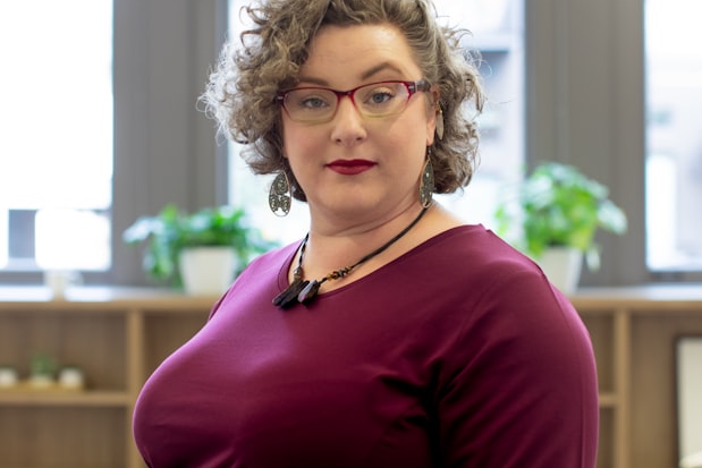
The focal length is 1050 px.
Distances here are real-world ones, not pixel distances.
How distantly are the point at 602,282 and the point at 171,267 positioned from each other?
1.53m

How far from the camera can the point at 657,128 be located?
3.88 meters

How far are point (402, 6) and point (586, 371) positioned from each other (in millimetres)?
507

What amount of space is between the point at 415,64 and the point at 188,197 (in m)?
2.62

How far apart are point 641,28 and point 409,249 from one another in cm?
277

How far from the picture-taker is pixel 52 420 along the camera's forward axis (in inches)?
145

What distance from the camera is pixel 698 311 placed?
3.49 meters

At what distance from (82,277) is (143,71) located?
31.7 inches

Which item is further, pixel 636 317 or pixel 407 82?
pixel 636 317

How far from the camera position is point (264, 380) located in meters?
1.23

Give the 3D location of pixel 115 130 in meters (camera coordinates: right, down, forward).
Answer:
(-0.87, -0.38, 3.87)

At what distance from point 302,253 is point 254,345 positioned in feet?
0.67

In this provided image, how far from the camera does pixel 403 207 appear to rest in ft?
4.42

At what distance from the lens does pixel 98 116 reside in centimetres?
397

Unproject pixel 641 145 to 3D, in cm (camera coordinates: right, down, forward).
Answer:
(105, -32, 377)

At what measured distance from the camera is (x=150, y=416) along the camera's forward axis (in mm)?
1377

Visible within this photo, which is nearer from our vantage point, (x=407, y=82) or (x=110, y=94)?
(x=407, y=82)

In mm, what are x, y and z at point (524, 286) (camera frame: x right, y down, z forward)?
(190, 57, 1145)

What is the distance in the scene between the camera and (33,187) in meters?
4.01

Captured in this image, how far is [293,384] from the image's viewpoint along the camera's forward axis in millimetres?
1196

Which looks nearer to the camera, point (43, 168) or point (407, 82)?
point (407, 82)
